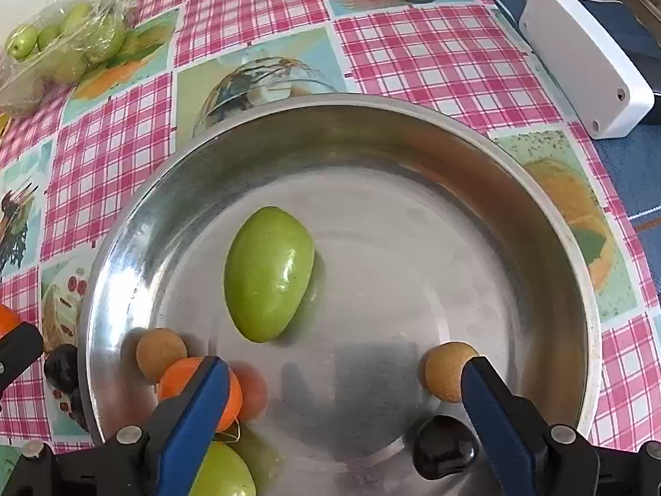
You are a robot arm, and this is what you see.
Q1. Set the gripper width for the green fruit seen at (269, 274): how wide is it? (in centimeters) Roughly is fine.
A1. about 4 centimeters

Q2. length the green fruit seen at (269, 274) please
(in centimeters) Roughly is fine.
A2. about 5 centimeters

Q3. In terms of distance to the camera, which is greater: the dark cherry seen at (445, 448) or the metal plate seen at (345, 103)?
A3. the metal plate

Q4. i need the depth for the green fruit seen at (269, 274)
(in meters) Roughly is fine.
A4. about 0.14 meters

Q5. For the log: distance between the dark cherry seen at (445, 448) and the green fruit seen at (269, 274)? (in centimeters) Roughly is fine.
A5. about 10 centimeters

